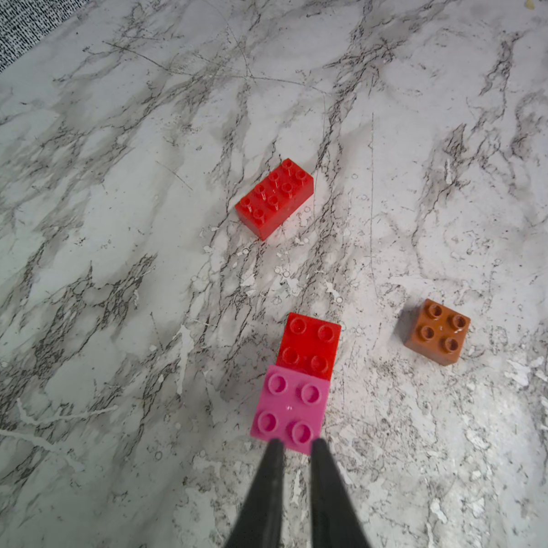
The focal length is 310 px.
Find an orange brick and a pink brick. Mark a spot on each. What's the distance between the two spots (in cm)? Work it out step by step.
Orange brick: at (441, 329), depth ~ 20.3 cm
Pink brick: at (288, 417), depth ~ 13.9 cm
Offset across the image ~ 10.4 cm
Depth offset = 20.3 - 13.9 = 6.4 cm
Total distance = sqrt(offset across the image**2 + depth offset**2) = sqrt(10.4**2 + 6.4**2) = 12.2 cm
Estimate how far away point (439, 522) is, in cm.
18.3
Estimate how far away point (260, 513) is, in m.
0.069
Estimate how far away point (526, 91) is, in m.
0.294
